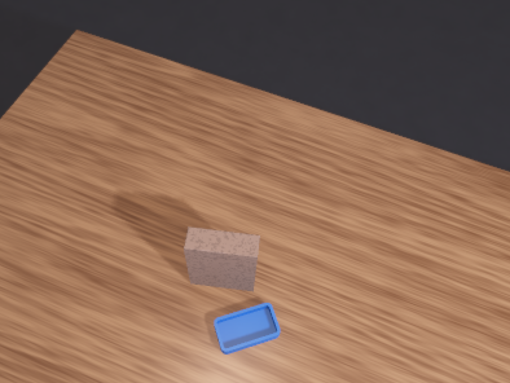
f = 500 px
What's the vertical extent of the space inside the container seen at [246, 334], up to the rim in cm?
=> 1 cm
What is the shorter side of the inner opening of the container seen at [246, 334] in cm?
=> 3 cm
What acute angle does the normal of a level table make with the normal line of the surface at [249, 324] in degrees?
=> 0 deg
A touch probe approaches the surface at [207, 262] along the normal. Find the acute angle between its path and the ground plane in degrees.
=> 0 deg
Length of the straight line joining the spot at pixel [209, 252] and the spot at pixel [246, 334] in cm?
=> 12 cm
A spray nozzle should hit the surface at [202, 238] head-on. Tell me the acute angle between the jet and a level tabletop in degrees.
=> 90 deg
